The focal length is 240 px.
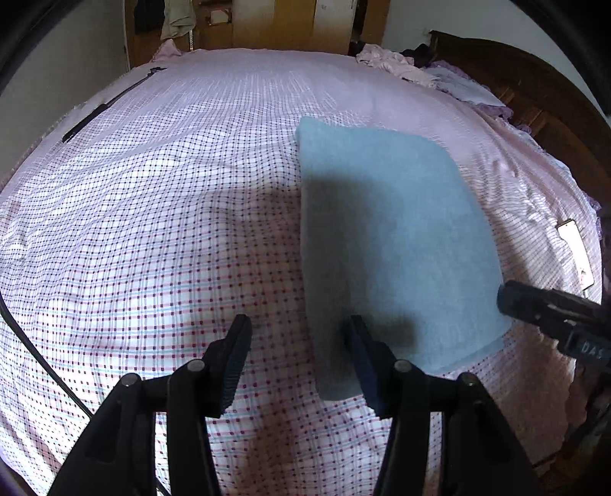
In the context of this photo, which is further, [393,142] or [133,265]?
[393,142]

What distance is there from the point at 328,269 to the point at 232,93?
38.7cm

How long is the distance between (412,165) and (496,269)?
0.365ft

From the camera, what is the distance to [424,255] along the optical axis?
136 mm

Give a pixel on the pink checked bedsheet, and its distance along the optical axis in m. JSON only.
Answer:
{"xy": [152, 228], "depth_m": 0.152}

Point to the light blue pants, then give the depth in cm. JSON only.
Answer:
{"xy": [386, 237], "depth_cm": 14.1}

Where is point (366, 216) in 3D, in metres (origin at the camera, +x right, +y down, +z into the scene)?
(0.045, -0.028, 0.146)

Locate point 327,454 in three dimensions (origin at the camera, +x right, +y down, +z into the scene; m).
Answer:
(0.017, 0.106, 0.094)

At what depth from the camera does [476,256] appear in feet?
0.44

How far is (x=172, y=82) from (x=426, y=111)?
63.0cm

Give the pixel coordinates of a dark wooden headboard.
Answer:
[535,99]

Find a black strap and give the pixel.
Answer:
[91, 116]

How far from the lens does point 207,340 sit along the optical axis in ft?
0.38

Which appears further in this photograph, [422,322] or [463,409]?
[422,322]

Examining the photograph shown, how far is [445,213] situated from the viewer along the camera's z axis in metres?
0.15

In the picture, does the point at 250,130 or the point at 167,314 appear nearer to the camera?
the point at 167,314

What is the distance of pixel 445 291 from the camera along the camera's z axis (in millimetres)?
125

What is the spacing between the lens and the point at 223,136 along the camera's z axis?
231mm

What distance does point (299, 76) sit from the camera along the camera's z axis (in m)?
0.44

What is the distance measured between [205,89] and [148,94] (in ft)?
0.52

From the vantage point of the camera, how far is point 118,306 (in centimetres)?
11.6
